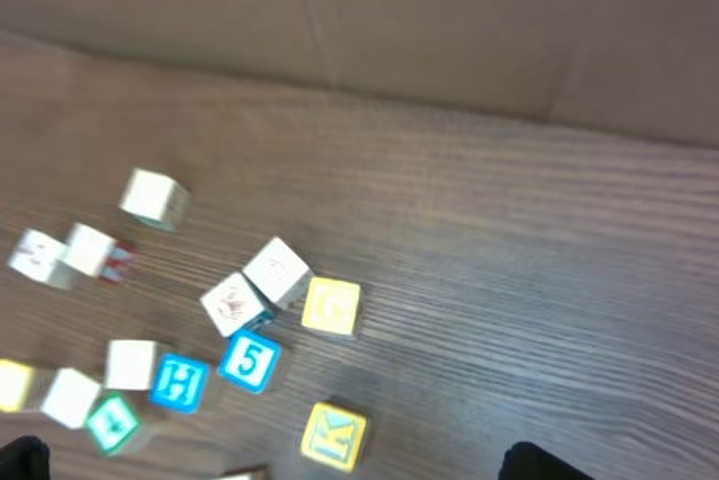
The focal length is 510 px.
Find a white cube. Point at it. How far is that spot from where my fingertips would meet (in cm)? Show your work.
Where the fingertips would meet: pixel (285, 467), depth ≈ 9.5 cm
White cube: pixel (279, 273), depth ≈ 30.9 cm
Forward = object depth - fingertip depth = 30.9 - 9.5 = 21.4 cm
Right of the fingertips ≈ -0.4 cm
Down from the fingertips ≈ -3.9 cm
Straight-line distance = √(forward² + right² + down²) = √(21.4² + (-0.4)² + (-3.9)²) = 21.8 cm
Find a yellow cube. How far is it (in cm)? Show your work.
Location: (334, 430)
Edges: (308, 427), (361, 446)
Size in the image = √((361 - 308)² + (446 - 427)²) = 56 px
Actual size ≈ 3.0 cm
Depth = focal length × actual size / size in the image = 510 × 3.0 / 56 = 27.3 cm
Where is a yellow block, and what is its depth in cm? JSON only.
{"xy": [3, 389], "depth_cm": 33.9}
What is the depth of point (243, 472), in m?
0.315
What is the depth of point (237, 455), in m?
0.319
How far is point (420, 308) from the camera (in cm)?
31.2
